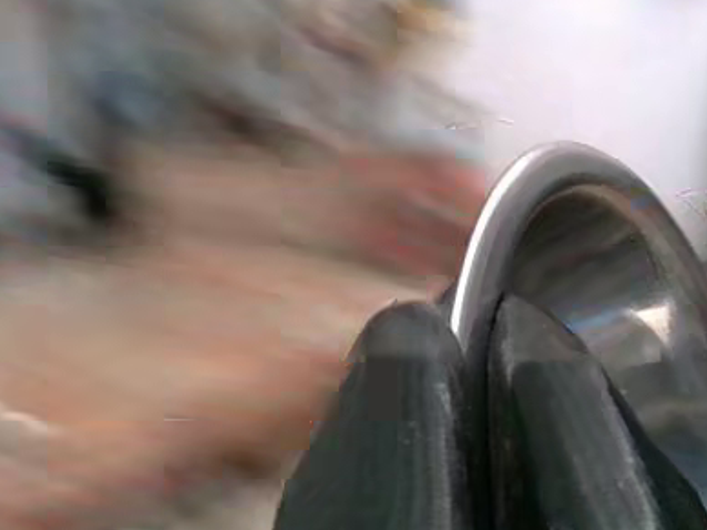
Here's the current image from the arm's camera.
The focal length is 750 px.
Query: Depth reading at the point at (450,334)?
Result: About 8.5 cm.
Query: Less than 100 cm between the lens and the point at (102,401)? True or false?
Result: True.
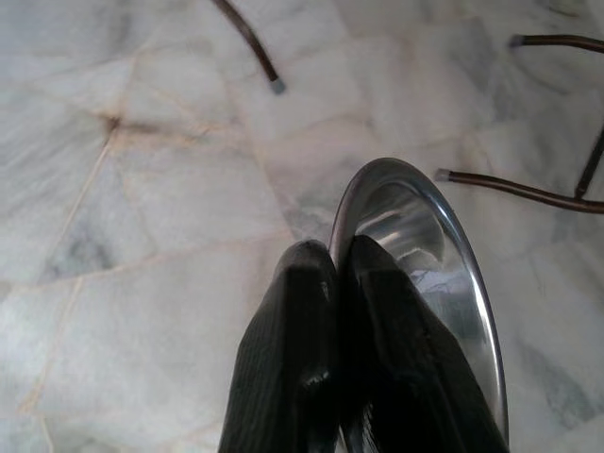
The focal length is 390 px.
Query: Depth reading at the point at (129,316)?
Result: About 63.7 cm.
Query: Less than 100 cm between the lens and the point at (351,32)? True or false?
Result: True.
